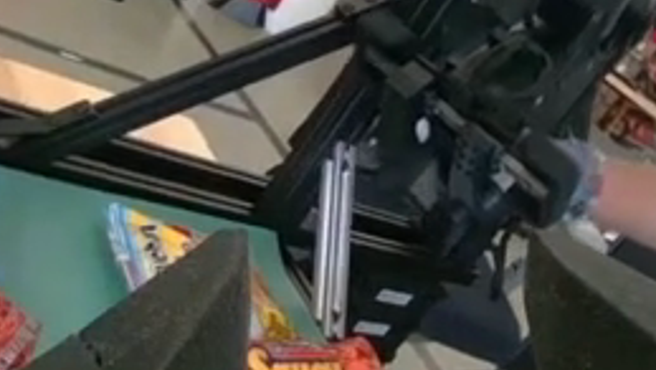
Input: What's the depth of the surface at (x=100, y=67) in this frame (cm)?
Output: Approximately 292.5 centimeters.
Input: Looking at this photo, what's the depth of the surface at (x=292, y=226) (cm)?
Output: Approximately 68.1 centimeters.
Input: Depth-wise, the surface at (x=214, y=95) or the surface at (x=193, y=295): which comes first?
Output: The surface at (x=193, y=295).
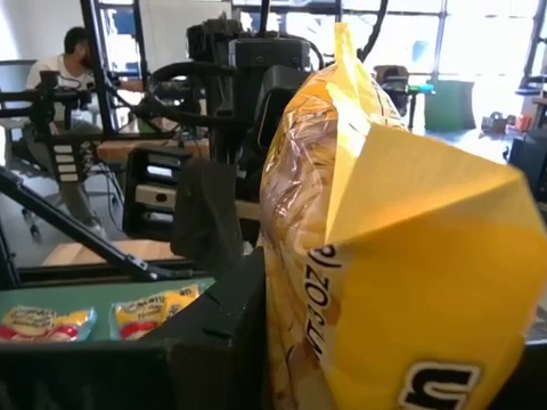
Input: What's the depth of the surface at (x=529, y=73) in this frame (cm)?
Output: Approximately 416.3 centimeters.
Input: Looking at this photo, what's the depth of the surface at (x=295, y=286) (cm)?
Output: Approximately 6.5 centimeters.
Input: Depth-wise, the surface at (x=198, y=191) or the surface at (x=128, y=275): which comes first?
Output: The surface at (x=198, y=191).
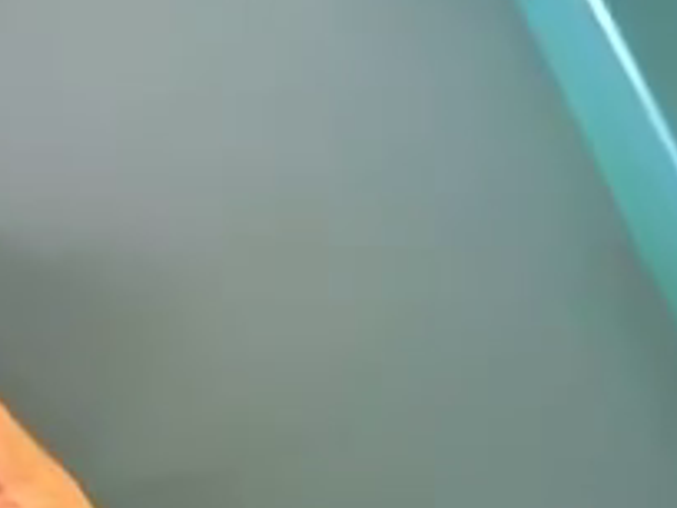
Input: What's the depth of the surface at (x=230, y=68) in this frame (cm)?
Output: Approximately 27.2 centimeters.
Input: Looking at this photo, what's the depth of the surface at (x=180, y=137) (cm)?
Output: Approximately 26.8 centimeters.
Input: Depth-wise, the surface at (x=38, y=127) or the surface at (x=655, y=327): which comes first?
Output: The surface at (x=655, y=327).
